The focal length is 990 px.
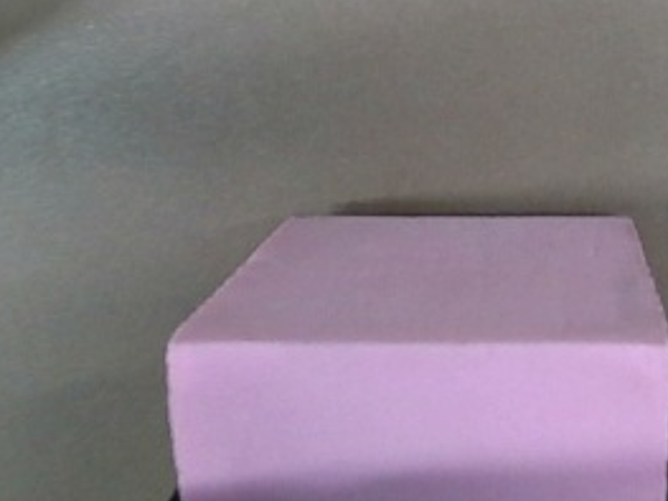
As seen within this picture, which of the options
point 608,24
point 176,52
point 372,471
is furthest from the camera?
point 176,52

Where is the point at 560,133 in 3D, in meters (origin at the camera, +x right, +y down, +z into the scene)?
(0.041, -0.021, 0.177)

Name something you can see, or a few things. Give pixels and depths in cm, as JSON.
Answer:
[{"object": "matte pink block", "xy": [420, 484], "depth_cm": 12.3}]

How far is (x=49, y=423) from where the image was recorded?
0.218 m

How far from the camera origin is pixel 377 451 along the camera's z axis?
0.405 feet

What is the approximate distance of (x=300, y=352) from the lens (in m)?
0.122

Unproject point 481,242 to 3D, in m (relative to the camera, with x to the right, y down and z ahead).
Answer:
(0.024, -0.001, 0.163)

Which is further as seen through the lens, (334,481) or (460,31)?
(460,31)

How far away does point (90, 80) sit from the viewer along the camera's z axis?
196mm

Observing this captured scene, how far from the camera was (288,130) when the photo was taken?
0.620 feet

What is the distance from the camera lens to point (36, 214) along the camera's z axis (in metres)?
0.206

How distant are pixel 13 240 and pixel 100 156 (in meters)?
0.026

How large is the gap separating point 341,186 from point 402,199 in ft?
0.039

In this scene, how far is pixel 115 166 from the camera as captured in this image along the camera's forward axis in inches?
7.84

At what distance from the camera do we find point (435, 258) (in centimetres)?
15.4

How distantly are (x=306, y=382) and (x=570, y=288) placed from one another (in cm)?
3.9

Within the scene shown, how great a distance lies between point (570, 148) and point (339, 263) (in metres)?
0.051

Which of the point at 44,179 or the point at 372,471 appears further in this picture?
the point at 44,179
